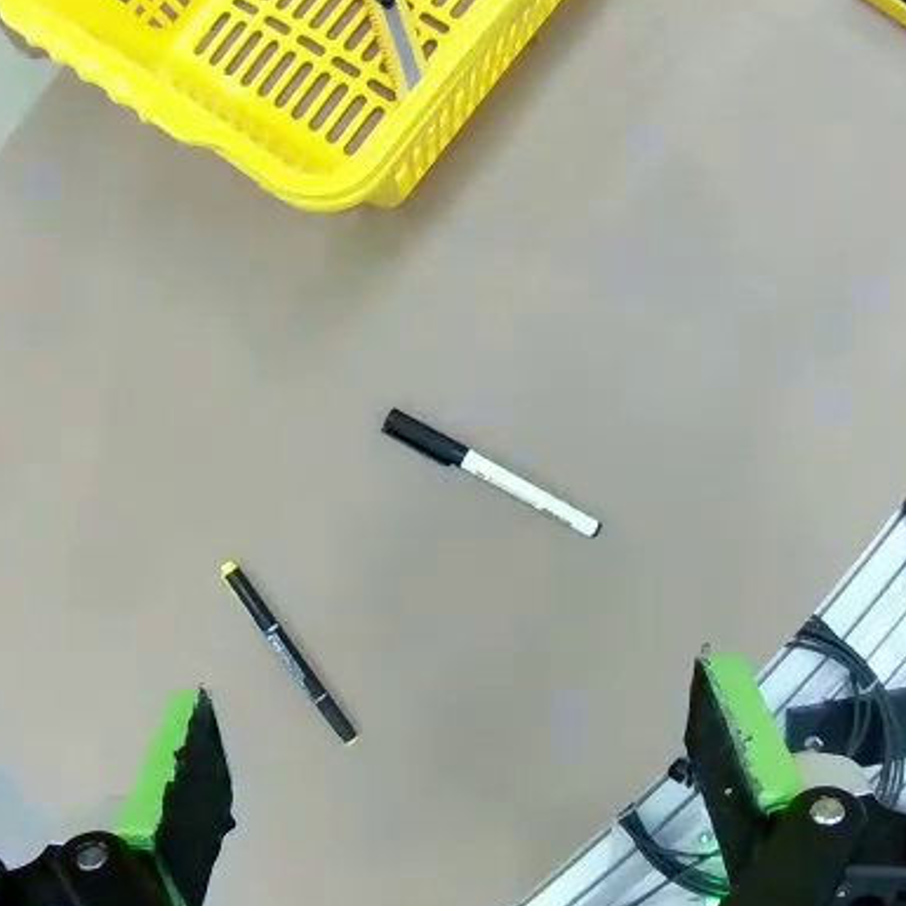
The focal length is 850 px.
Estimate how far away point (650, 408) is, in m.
0.466
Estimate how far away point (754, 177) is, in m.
0.453
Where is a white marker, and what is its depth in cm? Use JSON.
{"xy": [403, 427], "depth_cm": 47.6}
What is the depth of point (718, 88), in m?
0.453
